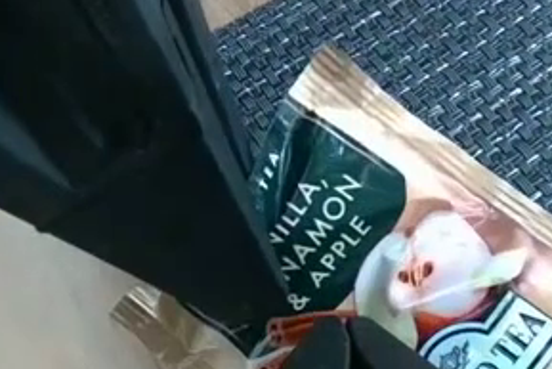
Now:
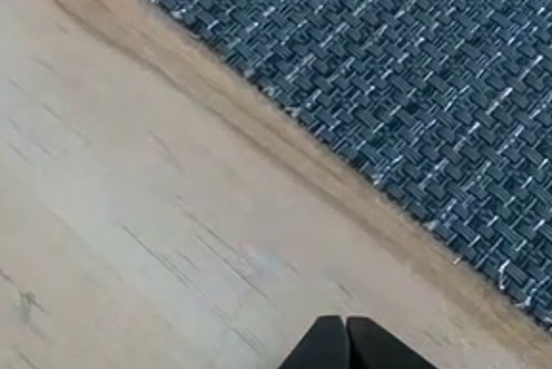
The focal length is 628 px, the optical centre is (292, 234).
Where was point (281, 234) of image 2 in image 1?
out of view
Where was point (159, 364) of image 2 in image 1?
out of view
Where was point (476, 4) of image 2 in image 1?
out of view
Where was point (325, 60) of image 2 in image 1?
out of view
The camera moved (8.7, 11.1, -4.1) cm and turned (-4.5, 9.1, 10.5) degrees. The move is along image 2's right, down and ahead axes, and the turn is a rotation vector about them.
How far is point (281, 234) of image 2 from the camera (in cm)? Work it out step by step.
Same point in image 1: out of view, so can't triangulate
Depth by eye ≈ 12.0 cm
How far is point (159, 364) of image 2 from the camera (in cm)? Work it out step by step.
Same point in image 1: out of view, so can't triangulate
Depth by eye ≈ 11.4 cm
